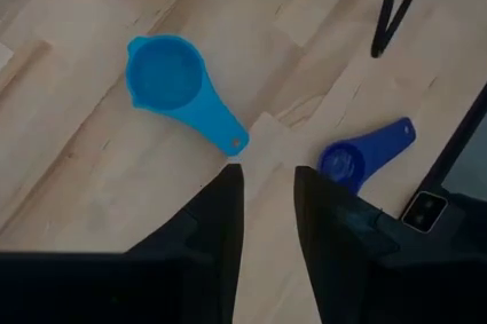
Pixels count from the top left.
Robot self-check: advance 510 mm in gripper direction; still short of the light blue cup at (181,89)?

No

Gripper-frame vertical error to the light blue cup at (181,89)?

Down 38 mm

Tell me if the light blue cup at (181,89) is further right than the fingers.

No

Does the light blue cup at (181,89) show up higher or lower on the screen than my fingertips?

Higher

